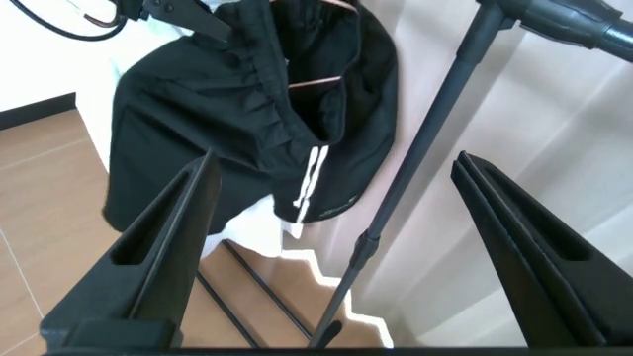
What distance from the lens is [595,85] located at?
0.450 m

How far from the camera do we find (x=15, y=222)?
1.219 metres

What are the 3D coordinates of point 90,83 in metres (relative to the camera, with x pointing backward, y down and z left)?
(-0.536, -0.158, 0.375)

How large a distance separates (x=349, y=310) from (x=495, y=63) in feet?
3.464

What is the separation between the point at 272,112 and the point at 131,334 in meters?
0.394

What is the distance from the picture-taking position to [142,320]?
7.5cm

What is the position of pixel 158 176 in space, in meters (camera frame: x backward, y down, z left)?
(-0.452, 0.000, 0.217)

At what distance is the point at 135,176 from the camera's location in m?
0.451

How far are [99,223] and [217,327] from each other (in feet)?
2.124

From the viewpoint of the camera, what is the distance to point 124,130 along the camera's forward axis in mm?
417

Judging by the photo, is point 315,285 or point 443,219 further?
point 315,285

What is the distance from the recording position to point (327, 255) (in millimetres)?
1220

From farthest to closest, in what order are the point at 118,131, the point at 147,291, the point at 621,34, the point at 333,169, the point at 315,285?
the point at 315,285, the point at 333,169, the point at 118,131, the point at 621,34, the point at 147,291

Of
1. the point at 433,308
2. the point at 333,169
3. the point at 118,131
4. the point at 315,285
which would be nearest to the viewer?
the point at 118,131

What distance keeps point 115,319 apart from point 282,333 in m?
1.241

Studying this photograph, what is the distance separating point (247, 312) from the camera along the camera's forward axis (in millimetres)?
1208

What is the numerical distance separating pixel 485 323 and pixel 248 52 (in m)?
0.890

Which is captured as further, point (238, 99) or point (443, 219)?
point (443, 219)

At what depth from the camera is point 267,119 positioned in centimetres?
44.8

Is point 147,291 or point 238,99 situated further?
point 238,99

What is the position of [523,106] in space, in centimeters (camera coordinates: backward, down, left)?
(-51.2, -11.4, -34.3)

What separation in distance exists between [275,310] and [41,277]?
32.96 inches

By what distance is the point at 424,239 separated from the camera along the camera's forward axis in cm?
82.1
